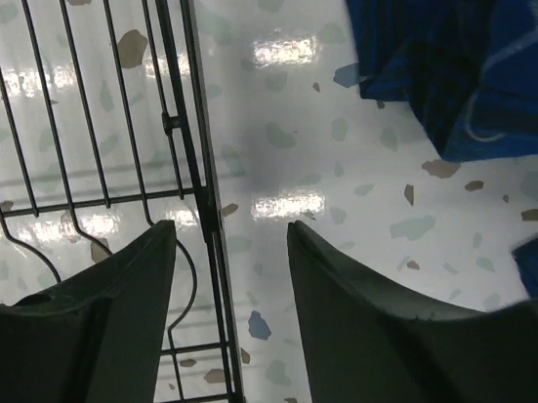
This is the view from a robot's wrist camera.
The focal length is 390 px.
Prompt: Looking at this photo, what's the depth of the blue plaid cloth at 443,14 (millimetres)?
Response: around 147 mm

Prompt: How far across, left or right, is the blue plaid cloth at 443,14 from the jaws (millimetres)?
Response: right 83 mm

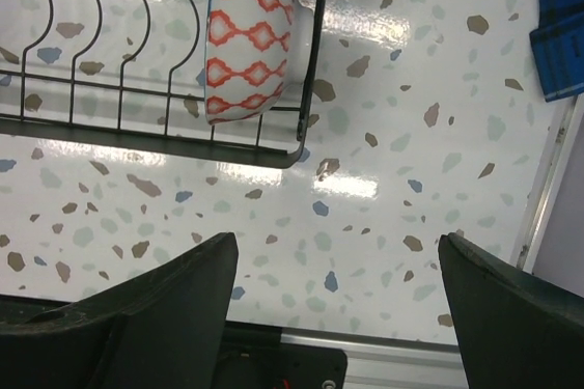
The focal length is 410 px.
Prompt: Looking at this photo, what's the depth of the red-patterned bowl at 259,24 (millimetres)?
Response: around 216 mm

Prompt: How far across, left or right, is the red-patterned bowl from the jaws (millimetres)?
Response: left 41 mm

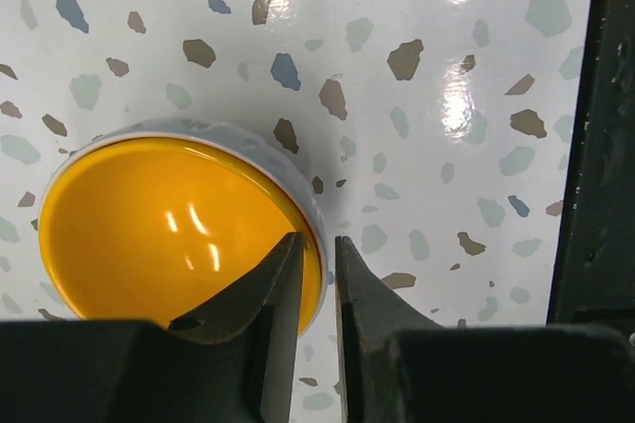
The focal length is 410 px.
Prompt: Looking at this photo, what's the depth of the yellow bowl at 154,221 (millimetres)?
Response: around 186 mm

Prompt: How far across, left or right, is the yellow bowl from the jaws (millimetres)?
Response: left 77 mm

